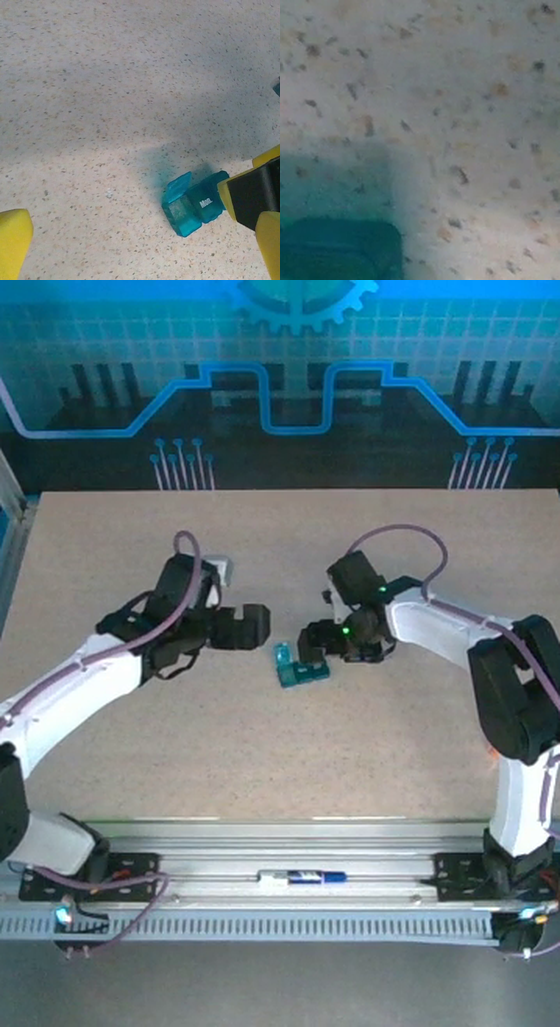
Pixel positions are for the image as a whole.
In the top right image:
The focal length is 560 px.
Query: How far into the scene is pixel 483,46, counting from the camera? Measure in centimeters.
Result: ~11.3 centimeters
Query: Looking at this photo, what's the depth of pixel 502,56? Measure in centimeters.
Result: ~11.3 centimeters
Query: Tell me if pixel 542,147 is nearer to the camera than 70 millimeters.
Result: nope
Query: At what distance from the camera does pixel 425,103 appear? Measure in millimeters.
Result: ~118 millimeters
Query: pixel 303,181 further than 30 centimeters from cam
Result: nope
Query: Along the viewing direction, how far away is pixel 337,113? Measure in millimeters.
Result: ~123 millimeters
